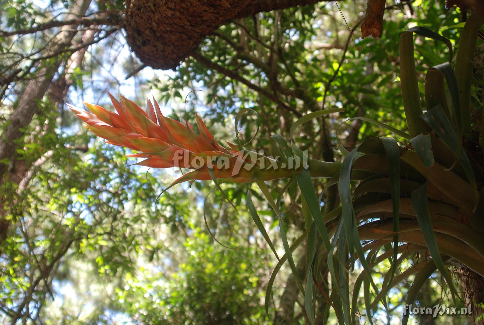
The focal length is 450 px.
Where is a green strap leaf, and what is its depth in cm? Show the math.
Location: (394, 189)
Edges: (389, 137), (392, 278)
Span in the image = √((392 - 389)² + (278 - 137)²) = 141 px
Actual span ≈ 18.0 cm
Distance = focal length × actual span / span in the image = 450 × 18.0 / 141 = 57.4 cm
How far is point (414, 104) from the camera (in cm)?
66.5
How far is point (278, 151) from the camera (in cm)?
68.3
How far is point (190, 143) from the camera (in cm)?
63.9
